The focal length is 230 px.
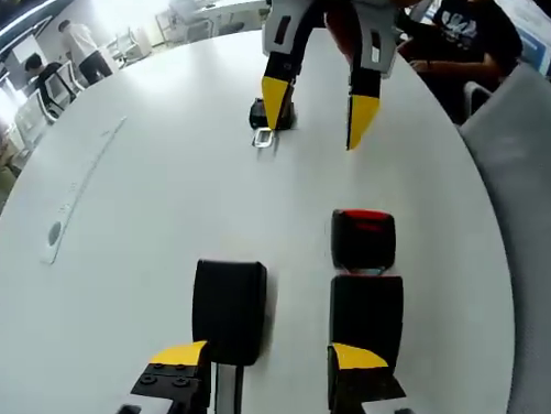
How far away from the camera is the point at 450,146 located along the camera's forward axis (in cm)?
24.0

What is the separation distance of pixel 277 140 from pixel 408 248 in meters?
0.176

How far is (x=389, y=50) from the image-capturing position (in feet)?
0.439

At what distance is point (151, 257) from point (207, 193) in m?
0.085

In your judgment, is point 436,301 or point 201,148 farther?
point 201,148

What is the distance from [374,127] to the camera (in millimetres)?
261

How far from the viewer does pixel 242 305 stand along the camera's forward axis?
0.141 metres

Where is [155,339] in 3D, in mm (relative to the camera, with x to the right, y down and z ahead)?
(-102, 110, 155)

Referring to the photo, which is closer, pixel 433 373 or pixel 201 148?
pixel 433 373

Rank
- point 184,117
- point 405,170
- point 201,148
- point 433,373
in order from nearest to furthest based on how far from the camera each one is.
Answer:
1. point 433,373
2. point 405,170
3. point 201,148
4. point 184,117

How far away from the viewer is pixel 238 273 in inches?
5.95

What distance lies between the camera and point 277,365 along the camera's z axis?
5.58 inches

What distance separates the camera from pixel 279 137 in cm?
26.0

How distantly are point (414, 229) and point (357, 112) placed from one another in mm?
114

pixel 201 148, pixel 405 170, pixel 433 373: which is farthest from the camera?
pixel 201 148

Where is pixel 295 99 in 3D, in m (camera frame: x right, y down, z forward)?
(0.028, -0.150, 0.301)

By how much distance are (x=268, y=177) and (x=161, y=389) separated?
0.654 feet

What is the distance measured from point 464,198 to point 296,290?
214mm

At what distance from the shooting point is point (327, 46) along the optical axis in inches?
16.53

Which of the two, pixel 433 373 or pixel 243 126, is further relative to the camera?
pixel 243 126

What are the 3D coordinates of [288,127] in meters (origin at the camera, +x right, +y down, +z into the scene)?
(0.016, -0.096, 0.268)

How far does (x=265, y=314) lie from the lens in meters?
0.163

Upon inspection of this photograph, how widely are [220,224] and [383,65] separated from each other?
194mm
